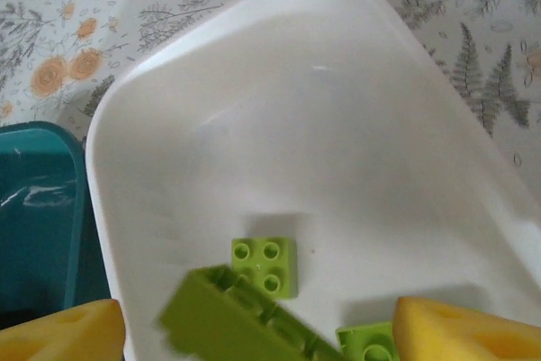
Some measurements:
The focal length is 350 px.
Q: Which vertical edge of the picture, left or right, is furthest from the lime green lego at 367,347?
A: left
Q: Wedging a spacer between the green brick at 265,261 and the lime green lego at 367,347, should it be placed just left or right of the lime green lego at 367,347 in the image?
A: left
